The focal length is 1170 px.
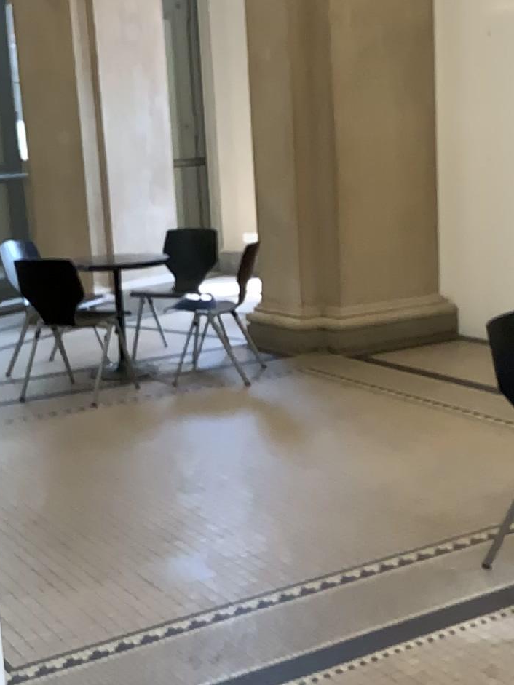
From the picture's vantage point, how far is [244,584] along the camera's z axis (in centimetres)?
381

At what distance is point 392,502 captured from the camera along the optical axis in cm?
449

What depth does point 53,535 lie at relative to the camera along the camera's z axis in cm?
440

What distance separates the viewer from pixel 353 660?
322 centimetres

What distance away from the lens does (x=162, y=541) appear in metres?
4.26

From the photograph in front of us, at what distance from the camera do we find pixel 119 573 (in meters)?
3.98
